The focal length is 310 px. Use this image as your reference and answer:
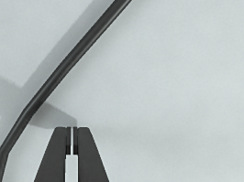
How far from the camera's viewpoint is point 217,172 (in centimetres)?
19.8

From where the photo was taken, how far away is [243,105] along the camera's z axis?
0.606ft

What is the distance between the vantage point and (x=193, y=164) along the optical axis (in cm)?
19.3

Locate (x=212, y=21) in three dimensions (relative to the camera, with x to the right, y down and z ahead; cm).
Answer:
(4.3, -3.4, 16.6)

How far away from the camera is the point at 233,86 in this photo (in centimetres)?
18.0

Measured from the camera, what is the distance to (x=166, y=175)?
0.630ft

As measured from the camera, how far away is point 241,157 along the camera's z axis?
197 millimetres

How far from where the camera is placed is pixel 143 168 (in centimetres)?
18.8

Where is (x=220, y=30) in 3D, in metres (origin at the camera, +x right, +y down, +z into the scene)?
(0.048, -0.029, 0.168)

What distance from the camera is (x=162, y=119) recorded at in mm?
179

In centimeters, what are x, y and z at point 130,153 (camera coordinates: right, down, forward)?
(0.5, 3.7, 18.3)

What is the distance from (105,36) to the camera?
0.158 meters
